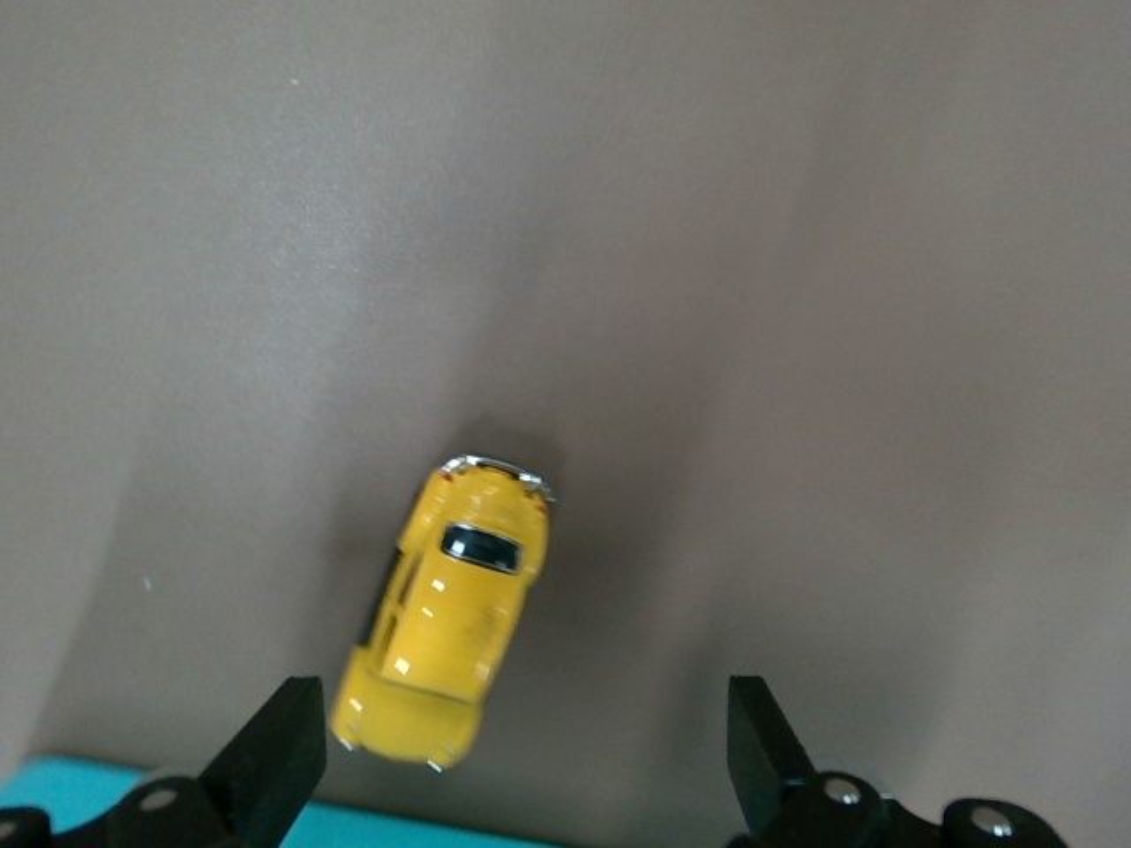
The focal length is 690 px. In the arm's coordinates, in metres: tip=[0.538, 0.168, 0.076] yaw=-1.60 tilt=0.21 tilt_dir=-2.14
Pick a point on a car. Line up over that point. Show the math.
Car: pixel (442, 619)
Where the gripper would land: (507, 595)
Error right in the picture ≈ -0.021 m
Error up in the picture ≈ -0.005 m
Picture right, in the arm's axes = (cos(yaw), sin(yaw)) = (cos(-1.60), sin(-1.60)) = (-0.029, -1.000)
Picture up, in the arm's axes = (-sin(yaw), cos(yaw)) = (1.000, -0.029)
Move = error right × picture right + error up × picture up = -0.021 × (-0.029, -1.000) + (-0.005) × (1.000, -0.029) = (-0.004, 0.021) m
Target = tip + move = (0.538, 0.168) + (-0.004, 0.021) = (0.534, 0.189) m
Distance to move = √((-0.004)² + 0.021²) = 0.021 m
Lined up already (within 0.02 m)? 0.021 ≥ 0.02, so no
